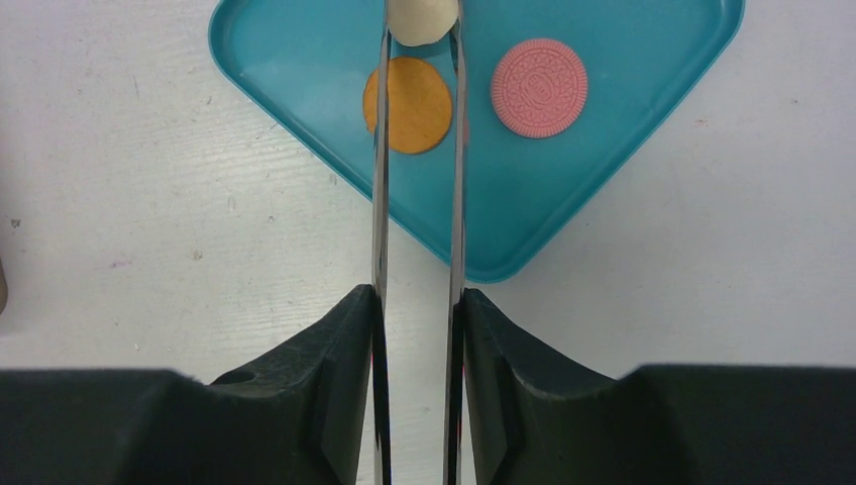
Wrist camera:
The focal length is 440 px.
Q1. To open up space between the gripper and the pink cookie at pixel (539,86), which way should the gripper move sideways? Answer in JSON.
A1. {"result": "left"}

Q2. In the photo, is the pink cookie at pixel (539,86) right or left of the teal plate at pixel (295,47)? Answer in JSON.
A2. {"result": "right"}

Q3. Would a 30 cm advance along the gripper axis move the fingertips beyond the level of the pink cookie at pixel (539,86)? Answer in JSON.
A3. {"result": true}

